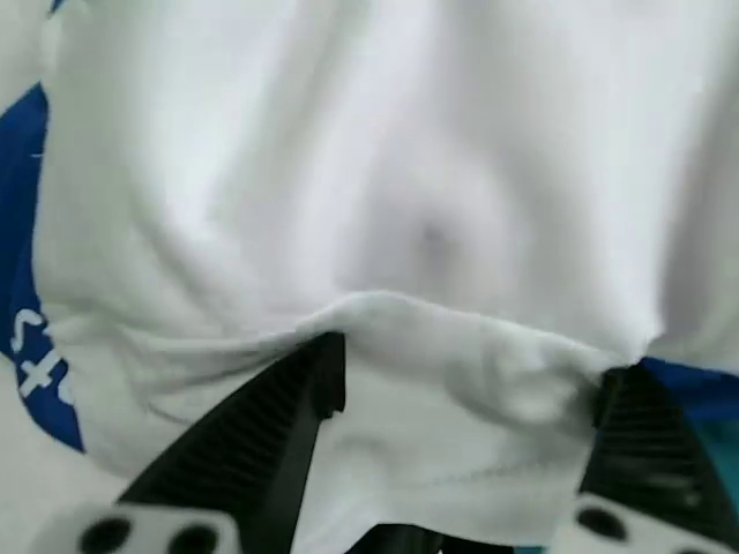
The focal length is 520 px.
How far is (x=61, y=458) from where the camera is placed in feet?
0.613

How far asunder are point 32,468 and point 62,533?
13.7 cm

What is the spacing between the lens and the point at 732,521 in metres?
0.088

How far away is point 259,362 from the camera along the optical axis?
0.506 ft

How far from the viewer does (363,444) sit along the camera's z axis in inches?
6.31

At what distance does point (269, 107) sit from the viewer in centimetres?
14.4

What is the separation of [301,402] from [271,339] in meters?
0.033

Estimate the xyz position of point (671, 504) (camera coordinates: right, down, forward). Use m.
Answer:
(0.052, 0.039, 0.090)

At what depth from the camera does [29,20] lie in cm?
16.5

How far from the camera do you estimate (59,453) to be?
18.7 cm

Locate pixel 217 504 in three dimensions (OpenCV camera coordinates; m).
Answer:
(-0.027, 0.040, 0.093)

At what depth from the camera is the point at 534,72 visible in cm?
12.9

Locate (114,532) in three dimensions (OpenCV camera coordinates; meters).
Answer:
(-0.041, 0.041, 0.083)

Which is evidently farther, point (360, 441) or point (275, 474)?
point (360, 441)

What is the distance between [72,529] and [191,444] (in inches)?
1.07

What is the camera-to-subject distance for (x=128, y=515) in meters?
0.084

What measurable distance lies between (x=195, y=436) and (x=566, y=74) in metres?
0.119

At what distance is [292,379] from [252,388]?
0.034 ft

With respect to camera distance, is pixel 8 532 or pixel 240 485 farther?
pixel 8 532

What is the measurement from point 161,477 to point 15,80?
0.474ft

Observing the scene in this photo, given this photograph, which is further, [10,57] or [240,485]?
[10,57]
